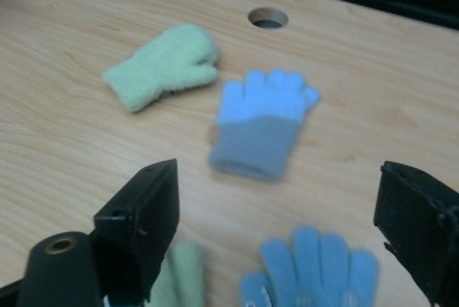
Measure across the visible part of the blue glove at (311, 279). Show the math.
True size ≈ 8.6 cm
Edge pixels: (241, 279), (376, 279)
Size in the image = 376 - 241 = 135 px
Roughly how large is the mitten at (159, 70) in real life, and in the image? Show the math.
True size ≈ 10.2 cm
Edge pixels: (115, 93), (213, 43)
Size in the image = √((213 - 115)² + (93 - 43)²) = 110 px
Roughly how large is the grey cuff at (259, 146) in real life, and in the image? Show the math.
True size ≈ 5.6 cm
Edge pixels: (218, 137), (289, 153)
Size in the image = √((289 - 218)² + (153 - 137)²) = 73 px
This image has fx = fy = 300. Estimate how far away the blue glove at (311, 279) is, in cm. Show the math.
Depth = focal length × true size / size in the image = 300 × 8.6 / 135 = 19.1 cm
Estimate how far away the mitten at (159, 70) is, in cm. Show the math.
Depth = focal length × true size / size in the image = 300 × 10.2 / 110 = 27.8 cm
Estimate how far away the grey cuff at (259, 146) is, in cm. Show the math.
Depth = focal length × true size / size in the image = 300 × 5.6 / 73 = 23.0 cm
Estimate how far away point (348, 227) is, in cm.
21.7
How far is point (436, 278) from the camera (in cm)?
7.2
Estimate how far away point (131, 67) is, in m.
0.276
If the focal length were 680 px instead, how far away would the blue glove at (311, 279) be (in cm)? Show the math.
Depth = focal length × true size / size in the image = 680 × 8.6 / 135 = 43.3 cm
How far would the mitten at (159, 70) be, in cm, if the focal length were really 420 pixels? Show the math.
Depth = focal length × true size / size in the image = 420 × 10.2 / 110 = 38.9 cm
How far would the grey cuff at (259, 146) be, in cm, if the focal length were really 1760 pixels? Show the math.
Depth = focal length × true size / size in the image = 1760 × 5.6 / 73 = 135.0 cm
